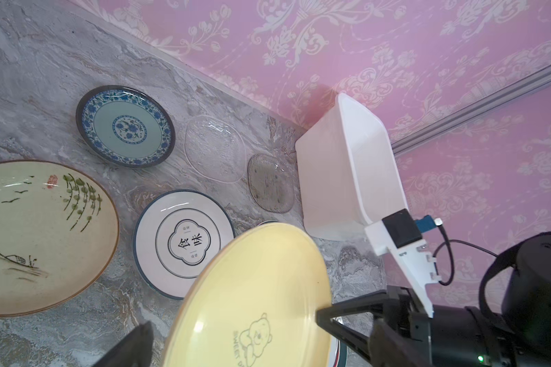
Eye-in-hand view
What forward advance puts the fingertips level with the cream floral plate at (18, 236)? 7 inches.
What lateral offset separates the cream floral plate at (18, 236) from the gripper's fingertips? Left: 12 inches.
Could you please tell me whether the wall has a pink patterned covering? Yes, the wall has a pink patterned covering.
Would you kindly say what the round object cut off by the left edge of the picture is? It is a beige plate painted with hanging branches and a brown rim.
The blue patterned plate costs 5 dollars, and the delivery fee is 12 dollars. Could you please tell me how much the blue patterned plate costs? The blue patterned plate costs 5 dollars.
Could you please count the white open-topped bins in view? There is one white open-topped bin.
